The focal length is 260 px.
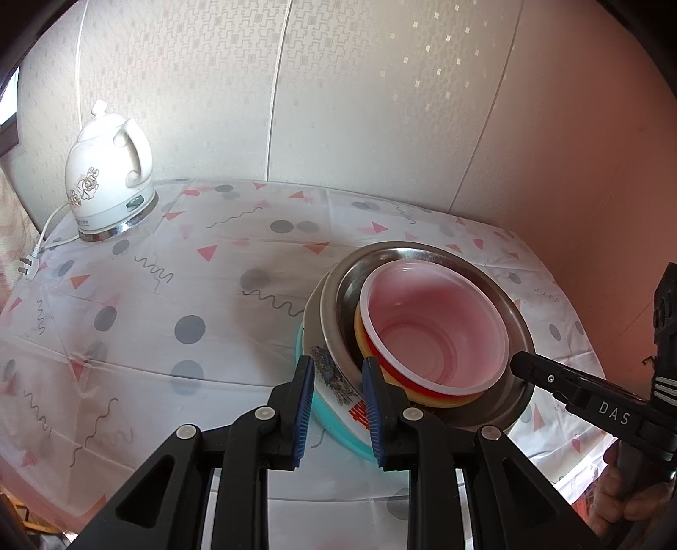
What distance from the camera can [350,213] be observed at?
38.0 cm

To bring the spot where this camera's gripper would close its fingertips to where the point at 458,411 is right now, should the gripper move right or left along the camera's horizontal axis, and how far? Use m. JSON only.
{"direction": "right", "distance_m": 0.077}

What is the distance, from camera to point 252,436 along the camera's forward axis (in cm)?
6.6

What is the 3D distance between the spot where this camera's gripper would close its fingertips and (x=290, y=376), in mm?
79

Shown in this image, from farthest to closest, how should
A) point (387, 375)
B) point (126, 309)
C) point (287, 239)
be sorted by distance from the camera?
1. point (287, 239)
2. point (126, 309)
3. point (387, 375)

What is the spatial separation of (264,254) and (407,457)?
25.8cm

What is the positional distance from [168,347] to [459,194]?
57.3cm

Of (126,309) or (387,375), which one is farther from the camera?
(126,309)

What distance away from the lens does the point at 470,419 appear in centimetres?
13.0

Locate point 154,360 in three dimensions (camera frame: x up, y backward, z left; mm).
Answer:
(-55, -174, 153)

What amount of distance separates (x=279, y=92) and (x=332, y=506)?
0.49m

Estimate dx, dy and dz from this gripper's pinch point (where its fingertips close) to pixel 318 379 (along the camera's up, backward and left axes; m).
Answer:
(-0.016, -0.019, 0.011)

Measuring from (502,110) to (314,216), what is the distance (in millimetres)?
437

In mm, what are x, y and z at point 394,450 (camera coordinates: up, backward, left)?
(-47, -67, -17)

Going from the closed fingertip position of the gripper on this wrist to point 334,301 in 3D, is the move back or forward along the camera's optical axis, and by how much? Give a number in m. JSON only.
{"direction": "forward", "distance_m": 0.033}

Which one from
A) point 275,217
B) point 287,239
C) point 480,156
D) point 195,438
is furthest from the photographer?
point 480,156

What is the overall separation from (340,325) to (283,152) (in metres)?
0.36

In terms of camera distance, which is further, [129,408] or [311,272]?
[311,272]

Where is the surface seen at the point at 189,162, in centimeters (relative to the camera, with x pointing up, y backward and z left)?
(23.1, -35.6, 25.6)

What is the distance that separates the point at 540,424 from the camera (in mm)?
192

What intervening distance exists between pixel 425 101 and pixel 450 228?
0.24 meters

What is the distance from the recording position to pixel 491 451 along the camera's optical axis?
5.6cm

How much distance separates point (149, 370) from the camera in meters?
0.17

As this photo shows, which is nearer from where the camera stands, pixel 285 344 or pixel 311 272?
pixel 285 344

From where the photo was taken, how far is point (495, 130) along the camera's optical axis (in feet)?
1.21

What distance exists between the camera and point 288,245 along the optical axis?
301 millimetres

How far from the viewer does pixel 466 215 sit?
0.53m
